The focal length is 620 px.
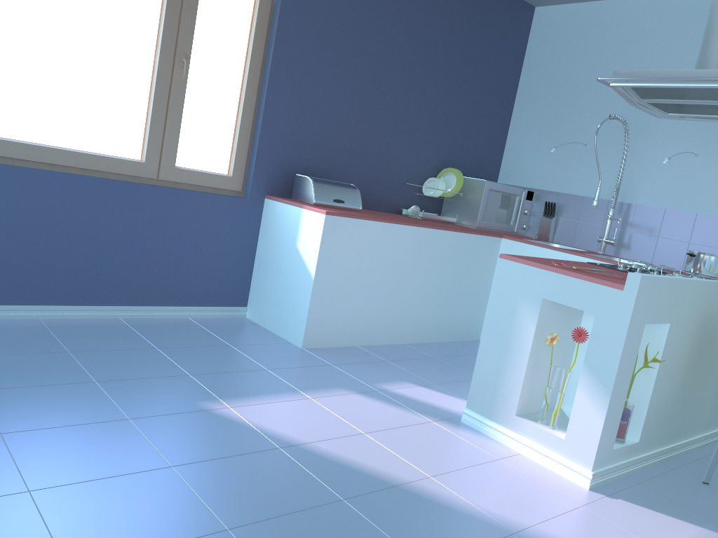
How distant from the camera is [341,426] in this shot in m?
2.40

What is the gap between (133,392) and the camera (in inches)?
92.7

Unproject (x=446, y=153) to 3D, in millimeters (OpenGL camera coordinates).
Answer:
(649, 850, -4584)

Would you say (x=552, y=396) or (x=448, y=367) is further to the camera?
(x=448, y=367)

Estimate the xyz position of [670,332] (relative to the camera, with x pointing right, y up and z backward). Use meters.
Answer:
(1.22, -0.25, -2.43)

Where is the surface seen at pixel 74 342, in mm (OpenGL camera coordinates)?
(-1272, -328, -2781)

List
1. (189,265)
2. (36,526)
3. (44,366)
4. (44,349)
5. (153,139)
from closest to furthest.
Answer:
1. (36,526)
2. (44,366)
3. (44,349)
4. (153,139)
5. (189,265)

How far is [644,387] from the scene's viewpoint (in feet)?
8.11

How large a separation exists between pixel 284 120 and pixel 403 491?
236cm

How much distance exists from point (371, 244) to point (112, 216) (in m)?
1.36

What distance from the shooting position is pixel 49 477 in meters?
1.69

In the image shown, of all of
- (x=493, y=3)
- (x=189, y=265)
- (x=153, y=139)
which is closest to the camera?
(x=153, y=139)

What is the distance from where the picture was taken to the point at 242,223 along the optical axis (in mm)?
3623

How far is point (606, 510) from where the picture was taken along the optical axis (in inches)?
83.5

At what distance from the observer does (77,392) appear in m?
2.26

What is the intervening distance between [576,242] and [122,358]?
320 cm

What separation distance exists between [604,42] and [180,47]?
9.68 ft

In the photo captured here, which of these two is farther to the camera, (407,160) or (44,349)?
(407,160)

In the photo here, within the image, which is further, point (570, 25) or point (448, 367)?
point (570, 25)

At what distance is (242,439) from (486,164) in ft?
11.2

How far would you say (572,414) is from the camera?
7.63ft

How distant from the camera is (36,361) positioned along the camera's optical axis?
2.48 m

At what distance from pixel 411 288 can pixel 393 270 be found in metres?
0.21
